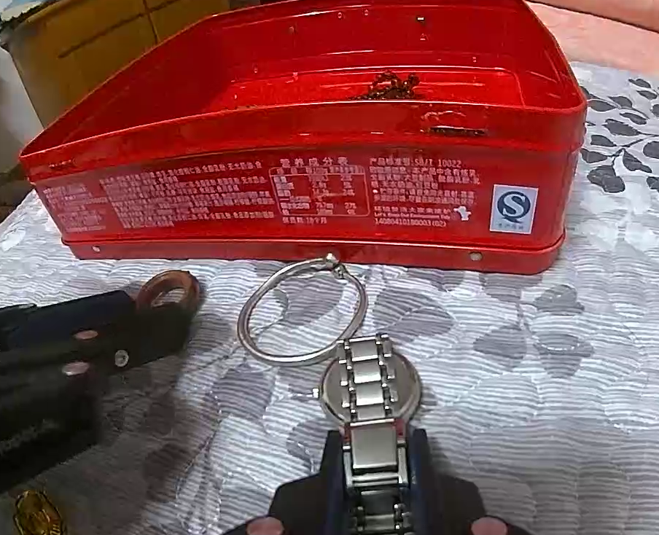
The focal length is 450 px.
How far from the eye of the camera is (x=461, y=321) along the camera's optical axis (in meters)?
0.15

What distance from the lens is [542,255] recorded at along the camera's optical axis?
0.496ft

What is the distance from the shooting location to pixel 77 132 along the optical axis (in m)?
0.22

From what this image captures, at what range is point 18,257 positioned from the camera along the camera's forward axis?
24.4 centimetres

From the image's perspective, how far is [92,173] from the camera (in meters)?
0.17

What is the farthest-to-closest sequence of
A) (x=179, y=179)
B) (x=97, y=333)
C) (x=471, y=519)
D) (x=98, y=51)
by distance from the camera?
(x=98, y=51), (x=179, y=179), (x=97, y=333), (x=471, y=519)

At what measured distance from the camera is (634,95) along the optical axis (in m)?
0.27

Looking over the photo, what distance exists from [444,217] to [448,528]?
0.347 ft

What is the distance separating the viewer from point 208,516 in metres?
0.11

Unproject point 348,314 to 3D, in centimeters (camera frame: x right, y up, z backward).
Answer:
(0.7, -1.7, -16.0)

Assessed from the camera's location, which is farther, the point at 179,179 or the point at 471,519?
the point at 179,179

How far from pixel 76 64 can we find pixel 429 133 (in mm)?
1565

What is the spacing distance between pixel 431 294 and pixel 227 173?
0.09m

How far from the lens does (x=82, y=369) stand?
9.0 cm

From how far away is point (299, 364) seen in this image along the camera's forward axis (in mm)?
148

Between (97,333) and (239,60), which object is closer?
(97,333)

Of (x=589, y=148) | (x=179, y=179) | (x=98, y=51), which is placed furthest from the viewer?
(x=98, y=51)

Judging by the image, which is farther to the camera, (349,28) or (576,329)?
(349,28)

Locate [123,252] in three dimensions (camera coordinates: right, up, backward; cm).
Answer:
(-10.2, 1.0, -20.7)

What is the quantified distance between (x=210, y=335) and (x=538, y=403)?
0.12 meters

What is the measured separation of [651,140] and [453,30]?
0.16 meters

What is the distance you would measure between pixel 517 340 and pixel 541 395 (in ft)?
0.07

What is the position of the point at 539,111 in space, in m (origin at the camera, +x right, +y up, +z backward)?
(0.059, 0.047, -0.114)
